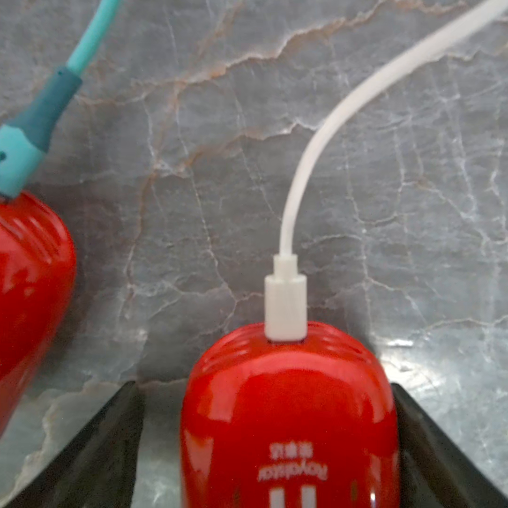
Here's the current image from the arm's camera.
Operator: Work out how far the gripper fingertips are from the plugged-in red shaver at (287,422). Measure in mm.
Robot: about 33 millimeters
